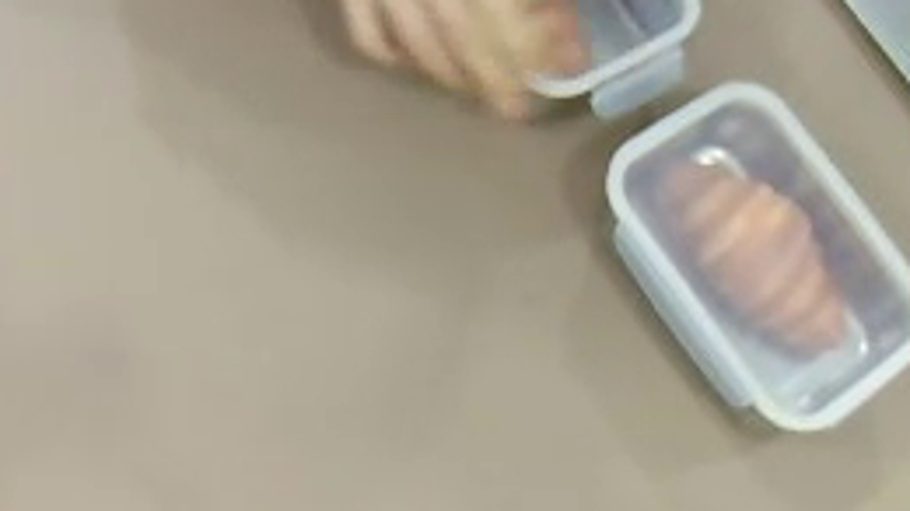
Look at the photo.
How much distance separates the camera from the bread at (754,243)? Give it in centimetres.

about 69.8 centimetres

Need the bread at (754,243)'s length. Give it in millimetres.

about 143 millimetres

